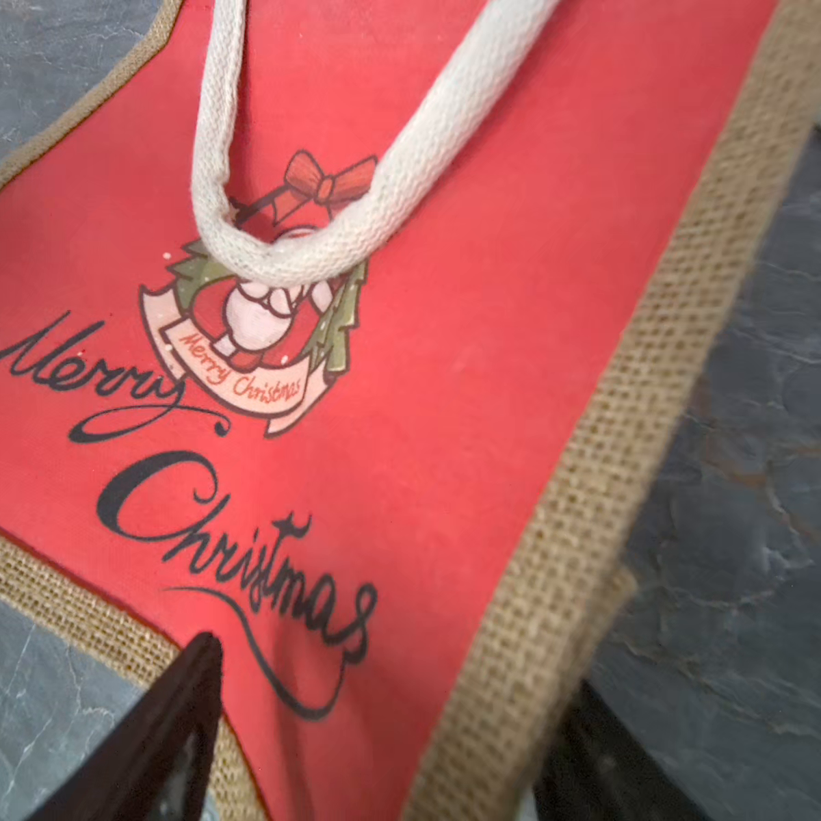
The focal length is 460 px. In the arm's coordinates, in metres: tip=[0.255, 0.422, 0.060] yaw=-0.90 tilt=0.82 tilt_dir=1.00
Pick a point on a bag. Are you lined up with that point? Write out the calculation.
Bag: at (179, 449)
Spot straight below the gripper: (375, 654)
Error right in the image ≈ -0.064 m
Error up in the image ≈ 0.048 m
Image right, in the arm's axes = (cos(yaw), sin(yaw)) = (cos(-0.90), sin(-0.90)) = (0.622, -0.783)
Image up, in the arm's axes = (-sin(yaw), cos(yaw)) = (0.783, 0.622)
Move = error right · image right + error up · image up = -0.064 · (0.622, -0.783) + 0.048 · (0.783, 0.622) = (-0.002, 0.080) m
Target = tip + move = (0.255, 0.422) + (-0.002, 0.080) = (0.253, 0.502) m
Distance to move = √((-0.002)² + 0.080²) = 0.080 m
Lined up (within 0.02 m)? 0.080 ≥ 0.02, so no
